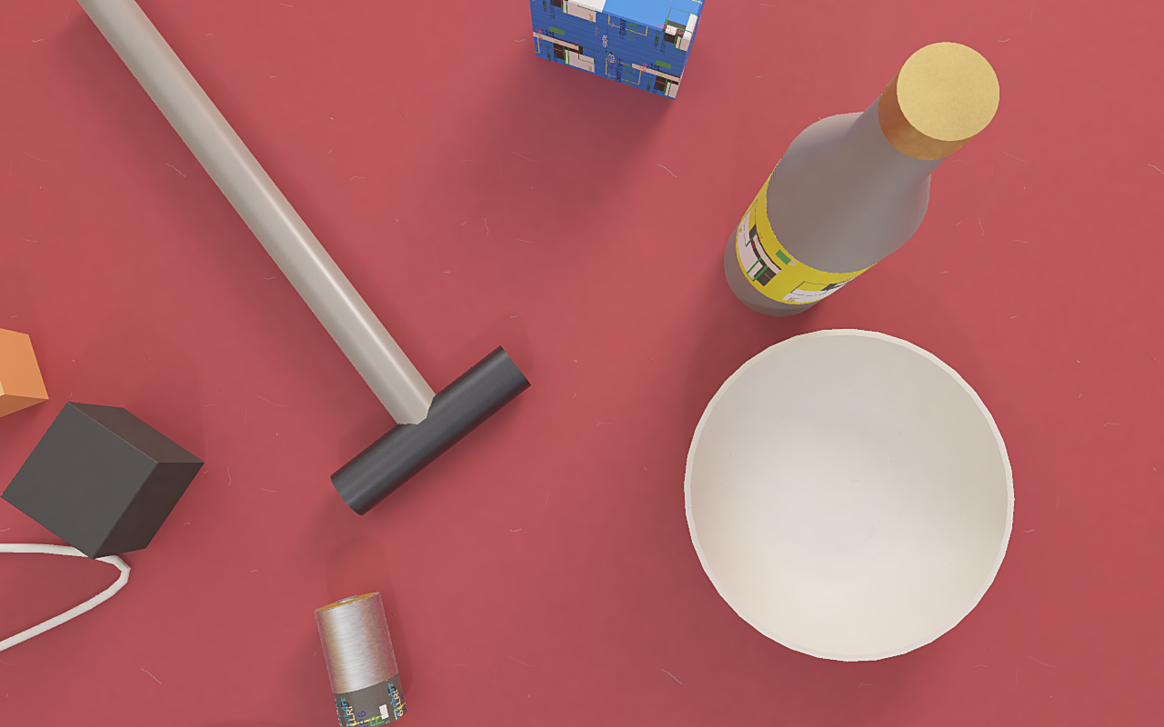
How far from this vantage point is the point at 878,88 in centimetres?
50.4

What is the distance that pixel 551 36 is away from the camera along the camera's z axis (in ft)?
1.561

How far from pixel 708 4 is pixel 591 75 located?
3.08 inches

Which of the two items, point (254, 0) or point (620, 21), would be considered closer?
point (620, 21)

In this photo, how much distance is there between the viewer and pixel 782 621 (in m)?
0.445

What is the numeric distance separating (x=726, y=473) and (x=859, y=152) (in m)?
0.211

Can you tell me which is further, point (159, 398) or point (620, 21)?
point (159, 398)

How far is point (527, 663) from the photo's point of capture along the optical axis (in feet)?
1.547

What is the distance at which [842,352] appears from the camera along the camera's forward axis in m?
0.461

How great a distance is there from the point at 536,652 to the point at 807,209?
26.9 cm

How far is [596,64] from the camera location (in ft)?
1.613

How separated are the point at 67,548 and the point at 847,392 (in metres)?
0.418

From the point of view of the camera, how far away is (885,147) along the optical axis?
0.286 m

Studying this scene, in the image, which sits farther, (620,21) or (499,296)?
(499,296)

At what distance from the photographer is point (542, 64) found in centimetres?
50.6

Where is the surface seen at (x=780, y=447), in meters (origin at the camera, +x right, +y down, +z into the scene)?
(0.105, 0.045, 0.479)

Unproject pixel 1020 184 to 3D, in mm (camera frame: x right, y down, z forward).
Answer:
(242, -98, 498)
